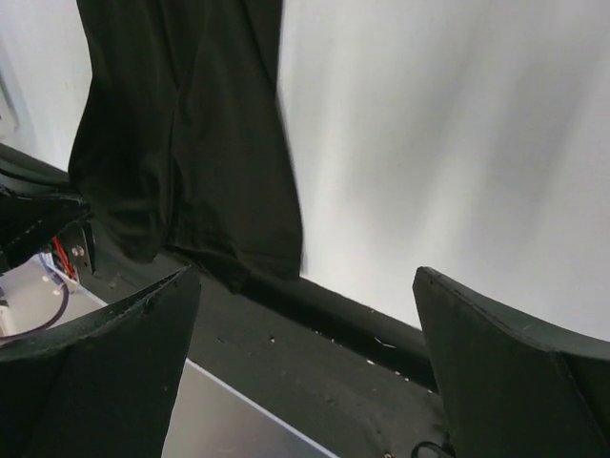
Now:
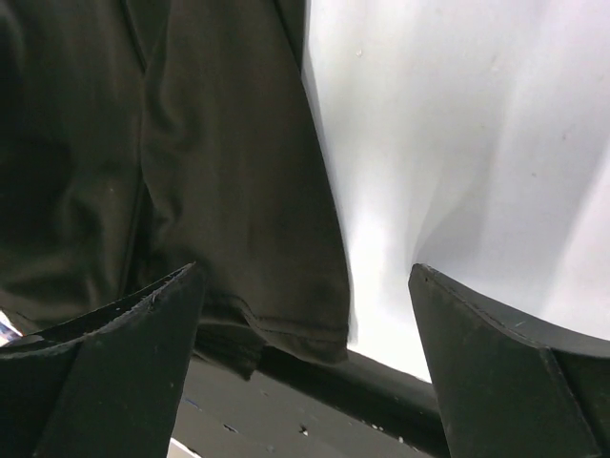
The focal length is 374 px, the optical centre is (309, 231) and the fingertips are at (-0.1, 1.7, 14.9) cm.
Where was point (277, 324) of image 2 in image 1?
[254, 255]
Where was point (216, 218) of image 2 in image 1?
[221, 185]
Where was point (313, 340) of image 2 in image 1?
[276, 266]
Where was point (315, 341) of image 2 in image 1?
[278, 266]
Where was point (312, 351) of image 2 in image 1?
[275, 273]
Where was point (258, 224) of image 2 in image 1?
[246, 190]
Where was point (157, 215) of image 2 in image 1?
[182, 180]
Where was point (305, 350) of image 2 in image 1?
[271, 272]
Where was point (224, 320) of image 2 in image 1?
[221, 252]
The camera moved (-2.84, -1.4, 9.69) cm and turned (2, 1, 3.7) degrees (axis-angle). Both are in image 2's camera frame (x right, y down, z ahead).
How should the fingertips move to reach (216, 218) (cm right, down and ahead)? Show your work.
Same point in image 1: (221, 185)
Lens distortion: small
Corrected for the turn = (221, 185) rotated by (-2, -1, -3.7) degrees = (212, 204)
Parallax in y = 204 - 218 = -14 px
Pixels from centre = 204 - 231 = -27 px
Depth = (focal length * move down - pixels from centre * move ahead) / parallax = (374 * (-1.4) - (-27) * 9.69) / (-14) = (-523.6 - (-261.63)) / (-14) = -261.97 / (-14) = 18.7 cm
Right of the camera = (x - centre x) * depth / focal length = (216 - 309) * 18.7 / 374 = -4.6 cm
Down from the camera = (y - centre y) * depth / focal length = (218 - 231) * 18.7 / 374 = -0.7 cm
Offset = (right, down, depth) - fingertips = (-4.6, -0.7, 18.7) - (-0.1, 1.7, 14.9) = (-4.5, -2.4, 3.8) cm
Between the fingers? no
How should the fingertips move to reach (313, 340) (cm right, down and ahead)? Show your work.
Same point in image 1: (276, 266)
Lens distortion: small
Corrected for the turn = (276, 266) rotated by (-2, -1, -3.7) degrees = (272, 282)
Parallax in y = 282 - 340 = -58 px
Pixels from centre = 282 - 231 = 51 px
Depth = (focal length * move down - pixels from centre * move ahead) / parallax = (374 * (-1.4) - 51 * 9.69) / (-58) = (-523.6 - 494.19) / (-58) = -1017.79 / (-58) = 17.5 cm
Right of the camera = (x - centre x) * depth / focal length = (313 - 309) * 17.5 / 374 = 0.2 cm
Down from the camera = (y - centre y) * depth / focal length = (340 - 231) * 17.5 / 374 = 5.1 cm
Offset = (right, down, depth) - fingertips = (0.2, 5.1, 17.5) - (-0.1, 1.7, 14.9) = (0.3, 3.4, 2.6) cm
Between the fingers? no
